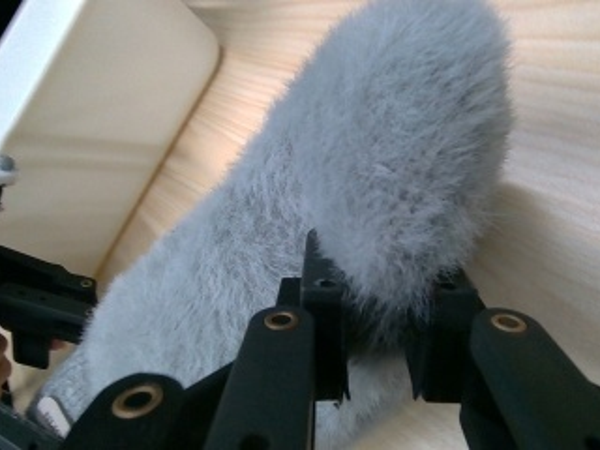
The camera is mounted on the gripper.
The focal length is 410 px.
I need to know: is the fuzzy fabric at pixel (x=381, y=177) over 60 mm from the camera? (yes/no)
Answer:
yes
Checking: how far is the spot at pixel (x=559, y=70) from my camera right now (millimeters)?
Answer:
approx. 148 mm
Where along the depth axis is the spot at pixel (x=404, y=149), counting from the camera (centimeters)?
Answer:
approx. 8.1 cm
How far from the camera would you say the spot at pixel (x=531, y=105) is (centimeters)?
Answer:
approx. 15.0 cm
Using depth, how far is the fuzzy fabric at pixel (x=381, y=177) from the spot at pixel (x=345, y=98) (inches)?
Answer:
approx. 0.8 in
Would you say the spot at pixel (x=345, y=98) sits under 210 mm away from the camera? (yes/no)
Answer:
yes
